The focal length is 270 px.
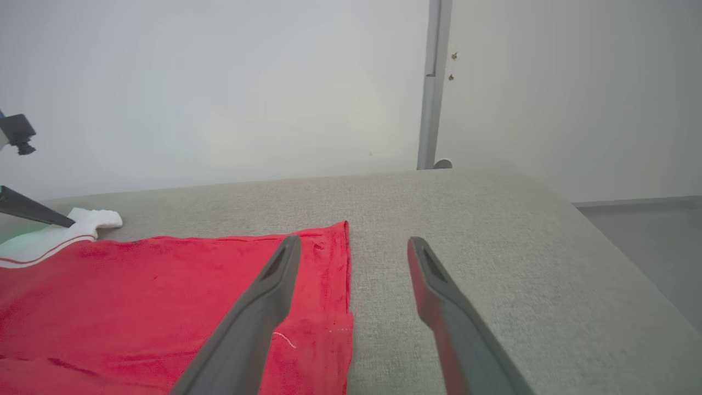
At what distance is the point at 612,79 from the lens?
524mm

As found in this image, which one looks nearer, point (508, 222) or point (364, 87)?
point (508, 222)

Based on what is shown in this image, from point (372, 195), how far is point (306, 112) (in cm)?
26.6

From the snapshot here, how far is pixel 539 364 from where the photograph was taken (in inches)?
6.86

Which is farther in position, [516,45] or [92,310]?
[516,45]

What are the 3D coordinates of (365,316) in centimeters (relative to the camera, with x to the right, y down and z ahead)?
(1.3, 9.2, 21.0)

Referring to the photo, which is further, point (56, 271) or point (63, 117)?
point (63, 117)

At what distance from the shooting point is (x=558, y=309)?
0.20 meters

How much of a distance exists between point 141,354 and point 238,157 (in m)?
0.44

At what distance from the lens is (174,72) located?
0.47 meters

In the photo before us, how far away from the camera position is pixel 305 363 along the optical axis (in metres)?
0.18

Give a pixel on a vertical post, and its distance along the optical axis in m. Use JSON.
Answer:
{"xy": [433, 82], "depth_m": 0.516}

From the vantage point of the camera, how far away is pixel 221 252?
0.27 metres

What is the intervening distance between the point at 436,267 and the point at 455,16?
529 millimetres

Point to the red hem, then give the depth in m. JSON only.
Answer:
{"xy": [335, 257], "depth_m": 0.249}

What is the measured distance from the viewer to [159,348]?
195mm

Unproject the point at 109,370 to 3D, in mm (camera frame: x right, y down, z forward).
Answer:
(-170, 122, 184)

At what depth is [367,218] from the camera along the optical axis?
0.31 metres

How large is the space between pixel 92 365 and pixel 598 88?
86.2 cm
